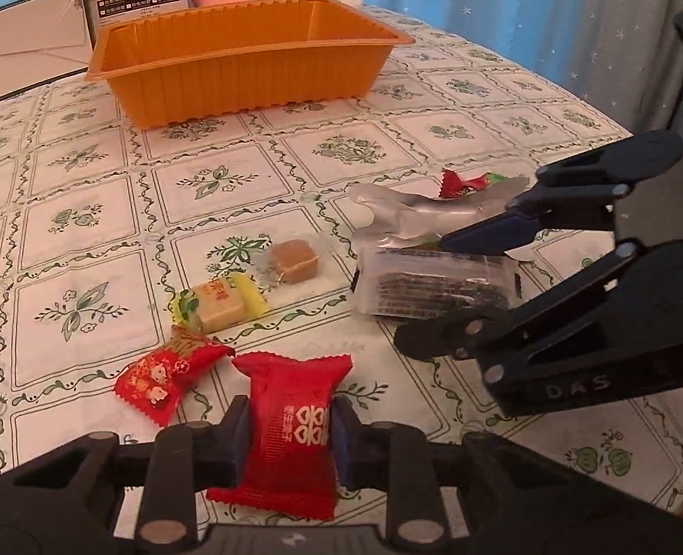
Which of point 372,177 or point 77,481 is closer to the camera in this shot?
point 77,481

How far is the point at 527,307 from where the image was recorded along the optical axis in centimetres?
14.5

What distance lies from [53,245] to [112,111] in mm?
195

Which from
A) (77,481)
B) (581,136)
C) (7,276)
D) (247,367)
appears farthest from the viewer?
(581,136)

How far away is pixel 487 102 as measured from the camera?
1.394 feet

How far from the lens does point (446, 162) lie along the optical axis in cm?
32.5

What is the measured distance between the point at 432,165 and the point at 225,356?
215mm

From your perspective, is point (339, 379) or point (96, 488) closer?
point (96, 488)

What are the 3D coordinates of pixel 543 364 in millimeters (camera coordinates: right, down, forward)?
(62, 25, 122)

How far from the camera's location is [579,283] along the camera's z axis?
0.445 feet

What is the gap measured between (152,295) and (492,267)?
177mm

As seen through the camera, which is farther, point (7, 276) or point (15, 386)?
point (7, 276)

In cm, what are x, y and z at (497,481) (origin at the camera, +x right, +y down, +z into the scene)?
(3.0, 3.8, 7.3)

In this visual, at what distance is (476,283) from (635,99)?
1.227m

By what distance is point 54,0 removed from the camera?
376 millimetres

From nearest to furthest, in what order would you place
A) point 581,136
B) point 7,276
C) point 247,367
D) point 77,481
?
point 77,481, point 247,367, point 7,276, point 581,136

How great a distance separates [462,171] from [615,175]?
0.159 m

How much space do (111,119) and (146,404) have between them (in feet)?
1.007

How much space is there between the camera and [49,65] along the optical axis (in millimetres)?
428

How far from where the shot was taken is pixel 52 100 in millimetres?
395

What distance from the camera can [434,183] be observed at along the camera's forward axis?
11.97 inches

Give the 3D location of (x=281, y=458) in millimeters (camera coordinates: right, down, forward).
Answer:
(-19, 60, 137)

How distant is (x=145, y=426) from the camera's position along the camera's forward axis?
16.4cm
